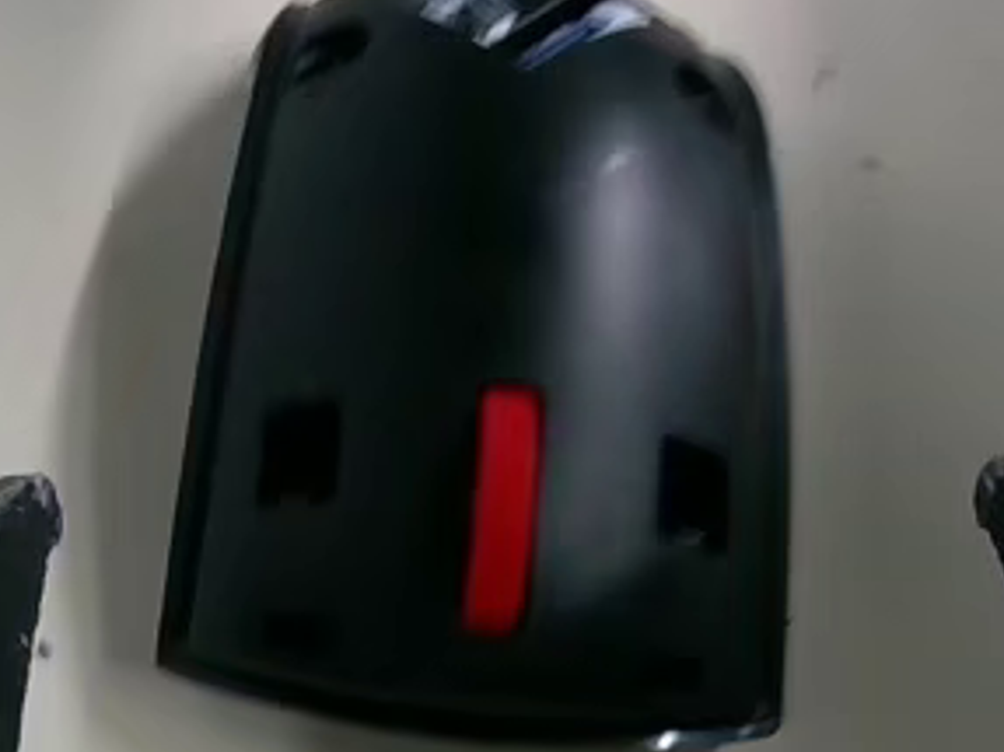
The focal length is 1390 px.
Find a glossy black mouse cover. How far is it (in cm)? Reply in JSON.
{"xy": [481, 501], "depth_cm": 11.6}
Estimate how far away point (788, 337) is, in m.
0.16
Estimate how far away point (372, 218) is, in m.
0.13
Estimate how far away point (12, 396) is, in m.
0.15
